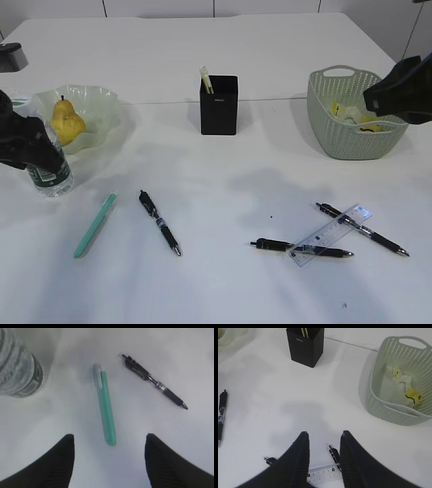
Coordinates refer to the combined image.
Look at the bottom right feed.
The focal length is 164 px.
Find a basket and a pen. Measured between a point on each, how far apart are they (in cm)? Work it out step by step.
Basket: pixel (368, 394), depth ≈ 36.2 cm
Pen: pixel (334, 454), depth ≈ 34.8 cm
Offset across the image ≈ 14.7 cm
Depth offset = 36.2 - 34.8 = 1.4 cm
Distance = √(offset across the image² + depth offset²) = √(14.7² + 1.4²) = 14.8 cm
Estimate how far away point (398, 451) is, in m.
0.37
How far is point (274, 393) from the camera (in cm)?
42.8
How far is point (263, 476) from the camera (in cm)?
6.7
